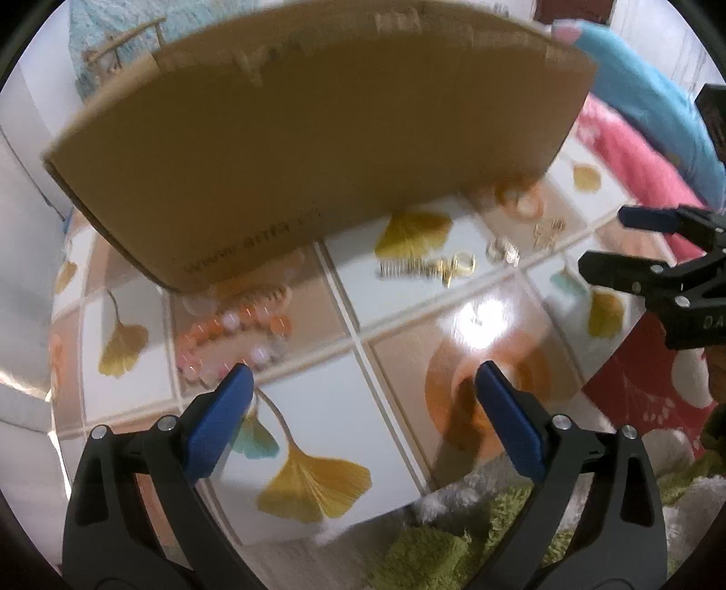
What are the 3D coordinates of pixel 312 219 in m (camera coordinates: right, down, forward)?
(-0.024, -0.031, 0.120)

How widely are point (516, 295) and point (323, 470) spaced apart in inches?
4.81

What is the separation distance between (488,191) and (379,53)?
12.7 cm

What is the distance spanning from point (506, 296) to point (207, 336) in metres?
0.150

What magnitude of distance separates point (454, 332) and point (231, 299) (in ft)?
0.356

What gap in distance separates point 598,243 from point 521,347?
11.7cm

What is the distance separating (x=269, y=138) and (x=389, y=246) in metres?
0.083

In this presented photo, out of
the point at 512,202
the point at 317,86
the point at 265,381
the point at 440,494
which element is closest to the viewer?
the point at 317,86

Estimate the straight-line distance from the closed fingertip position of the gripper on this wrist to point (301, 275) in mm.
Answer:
52

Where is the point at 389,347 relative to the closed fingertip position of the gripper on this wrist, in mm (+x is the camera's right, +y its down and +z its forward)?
(10, -10, -12)

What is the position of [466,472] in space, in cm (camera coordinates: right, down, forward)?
(4.1, 7.5, 9.2)

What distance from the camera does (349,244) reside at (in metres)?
0.142

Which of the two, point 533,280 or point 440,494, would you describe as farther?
point 533,280

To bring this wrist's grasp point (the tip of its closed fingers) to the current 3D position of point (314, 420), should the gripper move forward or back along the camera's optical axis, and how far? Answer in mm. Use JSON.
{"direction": "back", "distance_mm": 27}

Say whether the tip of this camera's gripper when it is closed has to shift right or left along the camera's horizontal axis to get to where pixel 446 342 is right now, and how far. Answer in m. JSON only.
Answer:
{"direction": "right", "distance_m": 0.036}

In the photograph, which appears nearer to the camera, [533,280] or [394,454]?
[394,454]

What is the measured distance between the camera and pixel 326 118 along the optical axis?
7.8 centimetres

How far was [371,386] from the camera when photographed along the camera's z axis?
0.362 ft

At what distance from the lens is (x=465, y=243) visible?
0.144m

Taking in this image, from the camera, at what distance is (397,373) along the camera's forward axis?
0.113 m

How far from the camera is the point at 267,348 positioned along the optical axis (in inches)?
4.62

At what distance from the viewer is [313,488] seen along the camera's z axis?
0.294 feet

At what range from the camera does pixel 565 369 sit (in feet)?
0.362

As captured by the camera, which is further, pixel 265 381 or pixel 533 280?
pixel 533 280

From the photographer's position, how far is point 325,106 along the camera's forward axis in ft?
0.240

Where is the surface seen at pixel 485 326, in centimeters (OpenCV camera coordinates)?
(5.6, 1.7, 12.2)

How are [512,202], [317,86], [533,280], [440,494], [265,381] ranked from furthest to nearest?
[512,202] > [533,280] > [265,381] > [440,494] > [317,86]
